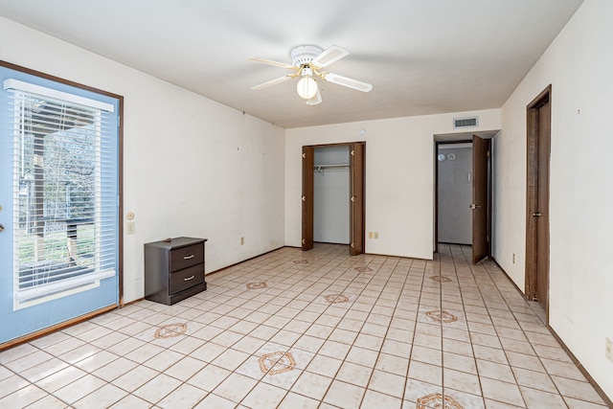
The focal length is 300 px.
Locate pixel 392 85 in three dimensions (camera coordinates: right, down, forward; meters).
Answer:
(1.04, -1.44, 3.64)

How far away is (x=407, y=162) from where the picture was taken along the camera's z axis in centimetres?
521

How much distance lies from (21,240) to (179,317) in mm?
1363

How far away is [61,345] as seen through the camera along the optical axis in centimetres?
231

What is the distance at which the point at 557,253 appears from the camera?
2441mm

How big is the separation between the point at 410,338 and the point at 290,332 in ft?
3.17

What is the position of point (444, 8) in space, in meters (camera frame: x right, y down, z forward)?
(0.96, -1.37, 2.10)

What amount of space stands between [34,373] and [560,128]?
4.18 metres

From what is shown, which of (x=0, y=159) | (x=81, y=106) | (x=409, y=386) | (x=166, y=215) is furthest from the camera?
(x=166, y=215)

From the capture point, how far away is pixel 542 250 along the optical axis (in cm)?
298

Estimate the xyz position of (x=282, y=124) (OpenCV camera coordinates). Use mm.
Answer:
(-471, -1534, 5809)

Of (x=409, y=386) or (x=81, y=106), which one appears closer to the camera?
(x=409, y=386)

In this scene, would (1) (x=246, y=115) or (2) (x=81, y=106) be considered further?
(1) (x=246, y=115)

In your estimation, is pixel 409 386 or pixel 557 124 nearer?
pixel 409 386

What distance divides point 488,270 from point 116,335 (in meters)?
4.67

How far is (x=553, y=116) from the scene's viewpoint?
256cm

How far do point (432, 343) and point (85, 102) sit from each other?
3573 mm

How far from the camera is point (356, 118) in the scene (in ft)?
17.3

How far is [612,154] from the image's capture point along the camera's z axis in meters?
1.68

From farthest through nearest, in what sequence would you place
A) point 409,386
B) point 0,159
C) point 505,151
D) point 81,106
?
point 505,151, point 81,106, point 0,159, point 409,386

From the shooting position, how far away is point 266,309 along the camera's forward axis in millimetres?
2980

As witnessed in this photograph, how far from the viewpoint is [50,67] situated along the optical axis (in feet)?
8.21

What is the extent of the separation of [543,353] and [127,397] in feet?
9.05
